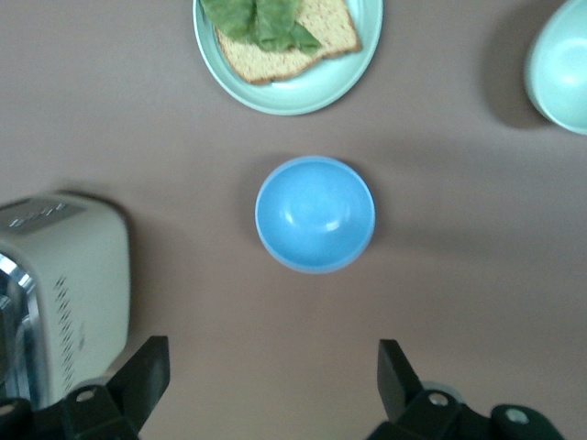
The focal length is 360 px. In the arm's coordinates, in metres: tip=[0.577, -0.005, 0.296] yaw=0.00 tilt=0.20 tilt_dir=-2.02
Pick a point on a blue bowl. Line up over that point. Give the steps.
Blue bowl: pixel (315, 208)
Going straight down, the gripper lands at: (308, 210)
Error right in the picture ≈ 0.007 m
Error up in the picture ≈ 0.002 m
Picture right, in the arm's axes = (cos(yaw), sin(yaw)) = (cos(0.00), sin(0.00)) = (1.000, 0.000)
Picture up, in the arm's axes = (-sin(yaw), cos(yaw)) = (0.000, 1.000)
Move = error right · picture right + error up · picture up = 0.007 · (1.000, 0.000) + 0.002 · (0.000, 1.000) = (0.007, 0.002) m
New position = tip + move = (0.577, -0.005) + (0.007, 0.002) = (0.584, -0.003) m
Length of the move = √(0.007² + 0.002²) = 0.007 m
Lined up to begin with (within 0.02 m)? 0.007 < 0.02, so yes
